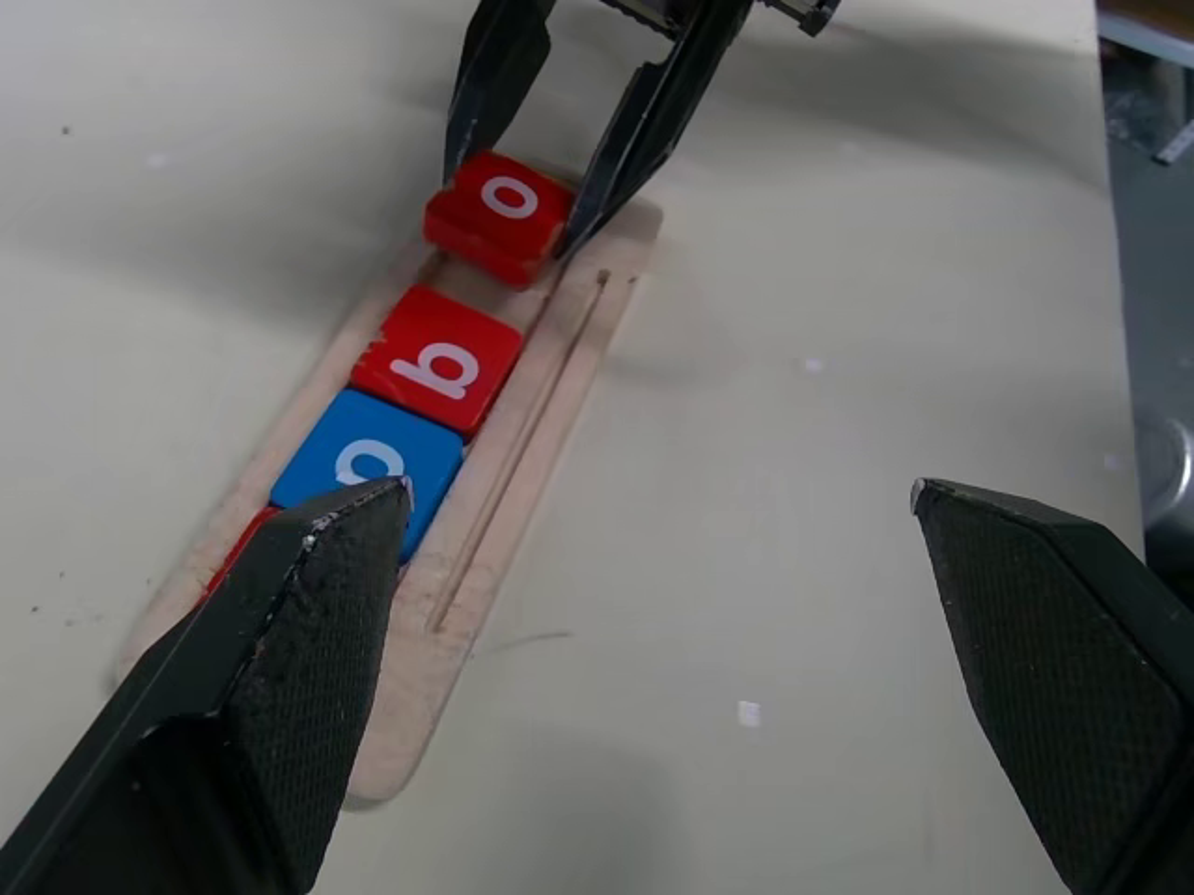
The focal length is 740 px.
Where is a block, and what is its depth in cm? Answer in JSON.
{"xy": [499, 215], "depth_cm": 18.4}
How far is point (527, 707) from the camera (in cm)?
14.4
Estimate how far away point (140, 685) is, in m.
0.059
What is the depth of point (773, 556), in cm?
16.7
